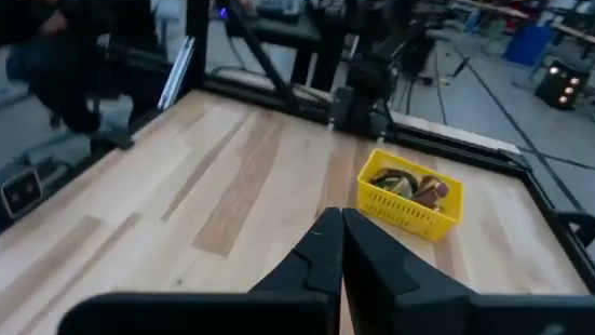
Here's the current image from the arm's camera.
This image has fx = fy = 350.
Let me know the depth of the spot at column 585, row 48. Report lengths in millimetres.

The camera is 4444 millimetres from the spot at column 585, row 48.

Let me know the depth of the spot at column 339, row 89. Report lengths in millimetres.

The camera is 717 millimetres from the spot at column 339, row 89.

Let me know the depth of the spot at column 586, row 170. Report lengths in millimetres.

The camera is 2954 millimetres from the spot at column 586, row 170.

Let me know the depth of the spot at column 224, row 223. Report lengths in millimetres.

The camera is 458 millimetres from the spot at column 224, row 223.

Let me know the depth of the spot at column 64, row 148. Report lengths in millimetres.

The camera is 498 millimetres from the spot at column 64, row 148.

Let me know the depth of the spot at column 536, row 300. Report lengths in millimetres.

The camera is 35 millimetres from the spot at column 536, row 300.

